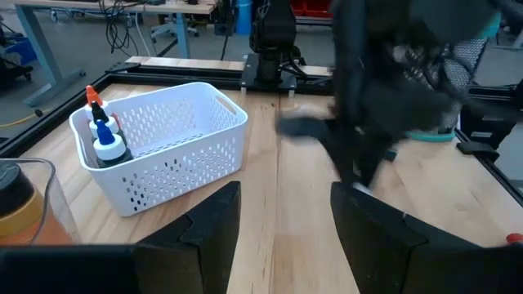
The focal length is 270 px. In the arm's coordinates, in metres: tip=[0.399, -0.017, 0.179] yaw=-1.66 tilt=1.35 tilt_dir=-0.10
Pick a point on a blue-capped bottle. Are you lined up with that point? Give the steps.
Blue-capped bottle: pixel (113, 152)
Going straight down, the gripper lands: below the image
Offset right in the image ≈ -0.159 m
Offset up in the image ≈ 0.139 m
Image right, in the arm's axes = (cos(yaw), sin(yaw)) = (cos(-1.66), sin(-1.66)) = (-0.089, -0.996)
Image up, in the arm's axes = (-sin(yaw), cos(yaw)) = (0.996, -0.089)
Move = offset right × image right + offset up × image up = -0.159 × (-0.089, -0.996) + 0.139 × (0.996, -0.089) = (0.153, 0.146) m
New position = tip + move = (0.399, -0.017) + (0.153, 0.146) = (0.552, 0.129) m
Length of the move = √(0.153² + 0.146²) = 0.211 m
Lined up (within 0.02 m)? 0.211 ≥ 0.02, so no
